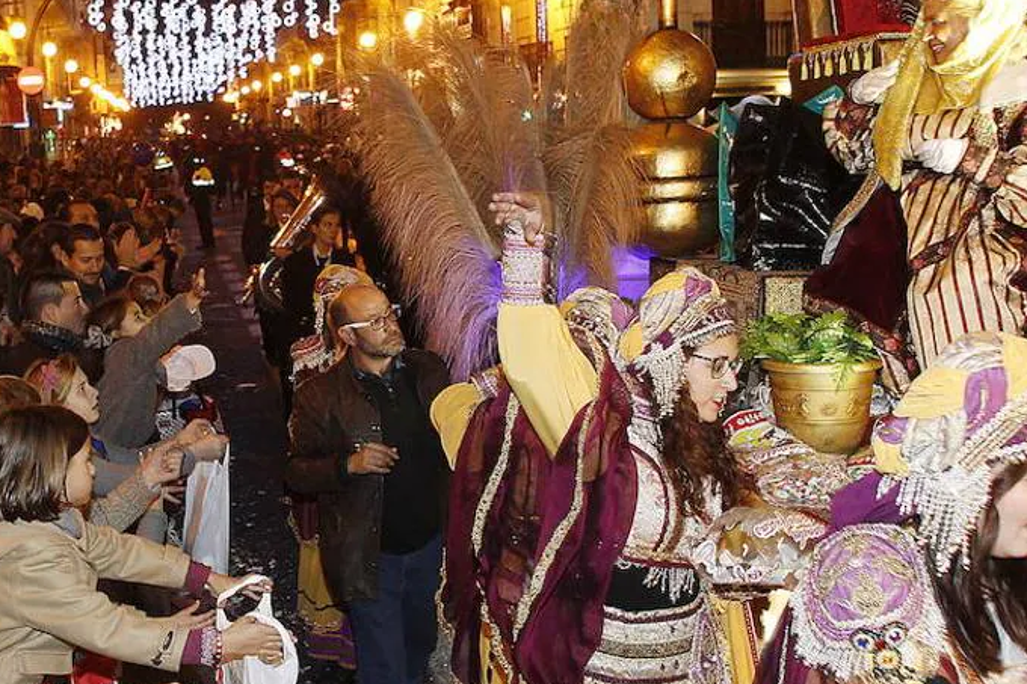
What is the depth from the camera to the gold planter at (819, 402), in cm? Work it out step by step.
Edge pixels: (765, 372), (878, 373)
Real span parallel to the image plane ≈ 32.3 cm
Apparent span = sqrt((878 - 765)^2 + (373 - 372)^2) = 113 px
Focal length ≈ 1370 px
Distance = focal length * real span / apparent span = 1370 * 32.3 / 113 = 391.6 cm
